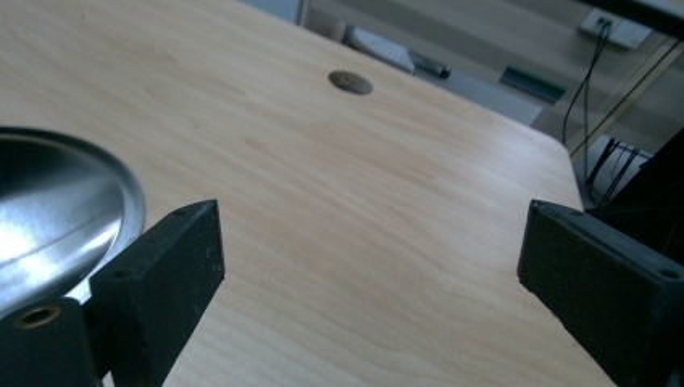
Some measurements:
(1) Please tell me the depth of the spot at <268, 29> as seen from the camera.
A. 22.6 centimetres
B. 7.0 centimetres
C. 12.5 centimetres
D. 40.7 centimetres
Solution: D.
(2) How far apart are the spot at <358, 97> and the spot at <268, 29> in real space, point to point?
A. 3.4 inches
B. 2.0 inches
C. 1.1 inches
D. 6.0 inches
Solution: D.
